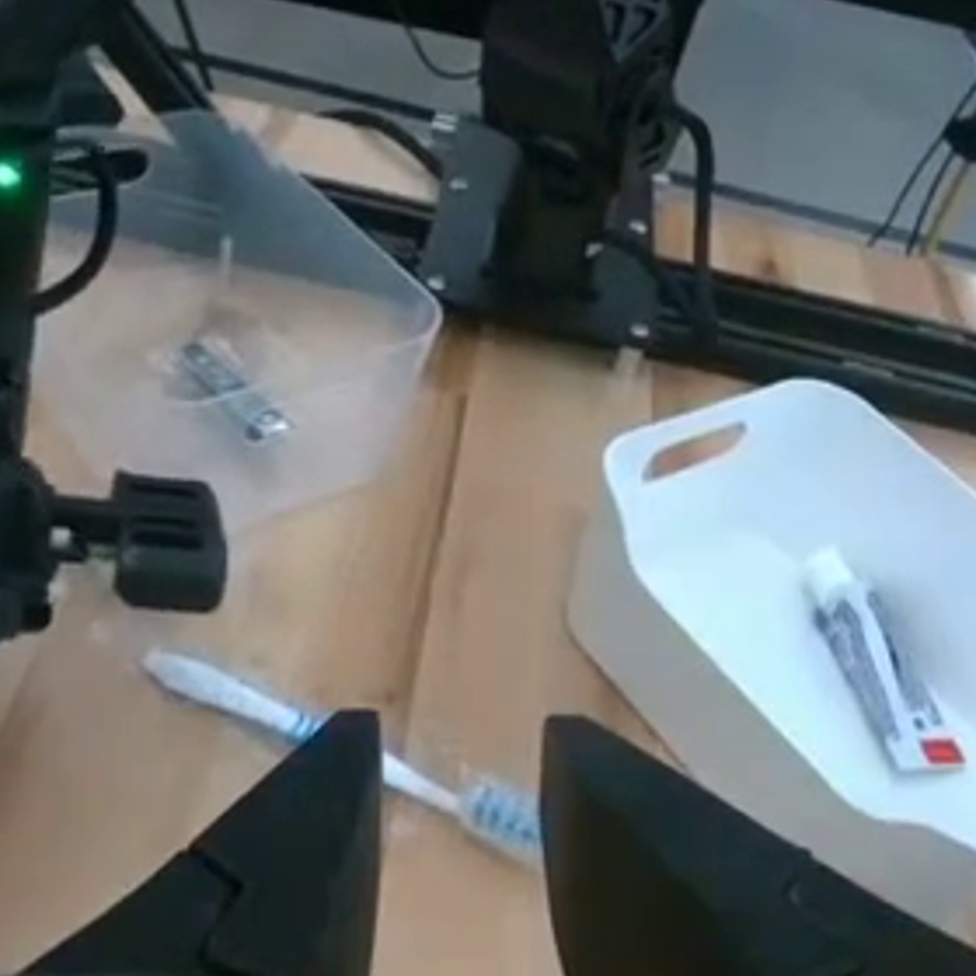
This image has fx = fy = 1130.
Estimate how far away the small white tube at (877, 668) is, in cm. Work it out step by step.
True span ≈ 10.4 cm
Endpoints: (813, 554), (936, 773)
Span in pixels = √((936 − 813)² + (773 − 554)²) = 251 px
Distance = focal length × true span ÷ span in pixels = 1130 × 10.4 ÷ 251 = 46.8 cm
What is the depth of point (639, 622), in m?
0.41
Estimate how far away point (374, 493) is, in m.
0.50
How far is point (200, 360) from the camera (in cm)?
52.8
